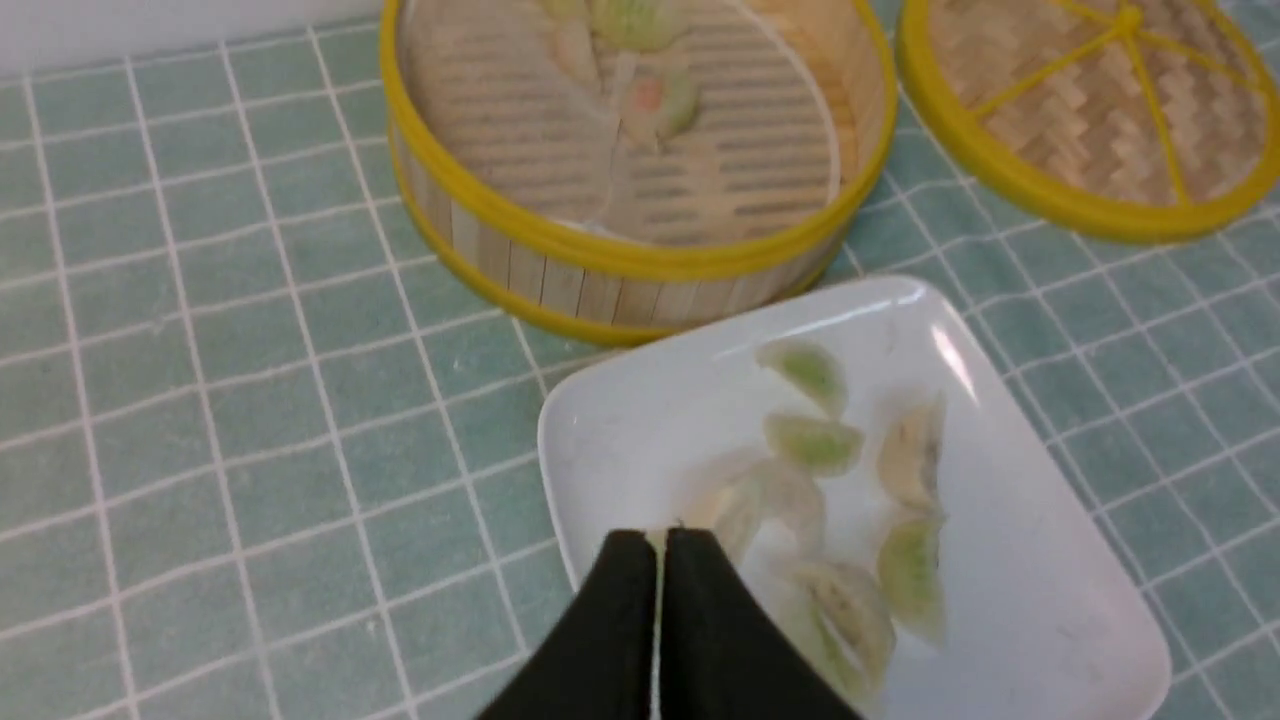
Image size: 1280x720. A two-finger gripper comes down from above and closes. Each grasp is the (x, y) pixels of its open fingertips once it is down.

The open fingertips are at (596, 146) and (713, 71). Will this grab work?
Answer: Yes

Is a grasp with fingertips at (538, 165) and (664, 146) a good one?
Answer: No

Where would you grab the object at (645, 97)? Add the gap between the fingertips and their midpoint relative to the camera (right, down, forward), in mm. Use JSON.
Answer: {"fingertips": [[609, 91], [707, 132]], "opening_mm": 56, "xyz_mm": [8, -138, 479]}

